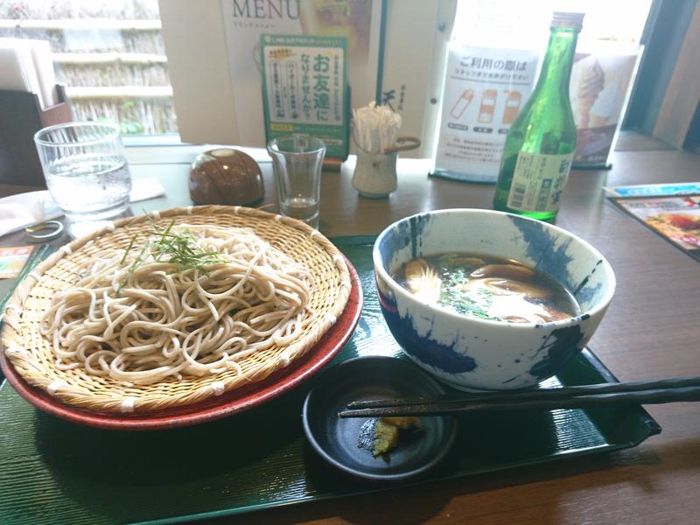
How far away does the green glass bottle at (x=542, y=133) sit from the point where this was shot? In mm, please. The depth is 570 mm.
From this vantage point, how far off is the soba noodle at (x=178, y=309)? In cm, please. It's 41.5 cm away.
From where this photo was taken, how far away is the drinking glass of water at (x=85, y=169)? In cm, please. Maybe 56.5 cm.
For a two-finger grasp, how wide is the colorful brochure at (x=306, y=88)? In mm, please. The colorful brochure at (x=306, y=88): about 99 mm.
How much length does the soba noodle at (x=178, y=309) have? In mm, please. 188 mm, roughly.
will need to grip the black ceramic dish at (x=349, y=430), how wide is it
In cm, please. Something like 8.8 cm.
